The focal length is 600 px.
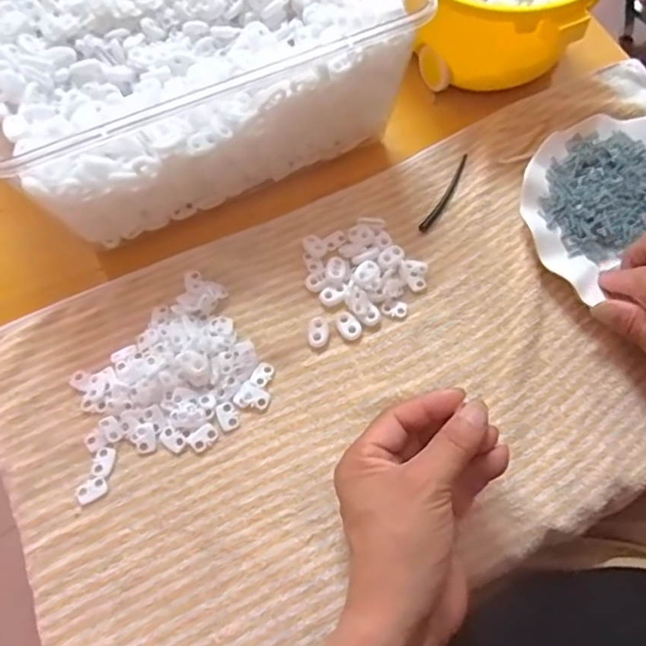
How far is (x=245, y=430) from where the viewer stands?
40.9 centimetres

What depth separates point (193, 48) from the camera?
0.443 meters

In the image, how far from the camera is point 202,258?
0.468 m

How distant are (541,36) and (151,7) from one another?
0.301m

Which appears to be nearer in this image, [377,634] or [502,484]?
[377,634]

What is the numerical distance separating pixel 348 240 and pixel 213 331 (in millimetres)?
124

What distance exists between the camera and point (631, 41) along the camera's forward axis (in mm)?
1232

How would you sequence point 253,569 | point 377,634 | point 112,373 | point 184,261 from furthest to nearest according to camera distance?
point 184,261
point 112,373
point 253,569
point 377,634

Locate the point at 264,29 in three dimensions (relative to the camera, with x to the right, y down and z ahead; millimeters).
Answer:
(-44, -222, 443)

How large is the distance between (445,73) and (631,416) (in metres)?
0.314

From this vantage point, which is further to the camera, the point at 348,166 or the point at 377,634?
the point at 348,166

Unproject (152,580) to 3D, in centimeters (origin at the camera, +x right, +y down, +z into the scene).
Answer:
(-10.1, 15.3, 37.5)

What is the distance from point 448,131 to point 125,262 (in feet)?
1.003

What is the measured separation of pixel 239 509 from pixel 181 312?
14.1 cm

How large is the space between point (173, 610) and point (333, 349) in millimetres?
187

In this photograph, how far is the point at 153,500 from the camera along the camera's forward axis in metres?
0.394

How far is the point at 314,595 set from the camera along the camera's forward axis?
366mm

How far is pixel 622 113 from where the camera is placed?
507 mm

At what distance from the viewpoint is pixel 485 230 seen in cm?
46.1

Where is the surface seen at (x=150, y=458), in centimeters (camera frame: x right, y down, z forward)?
(-11.1, 8.7, 40.2)

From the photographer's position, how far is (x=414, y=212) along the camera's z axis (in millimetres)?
480

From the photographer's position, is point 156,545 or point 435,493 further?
point 156,545

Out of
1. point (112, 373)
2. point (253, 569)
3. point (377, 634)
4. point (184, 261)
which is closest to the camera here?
point (377, 634)
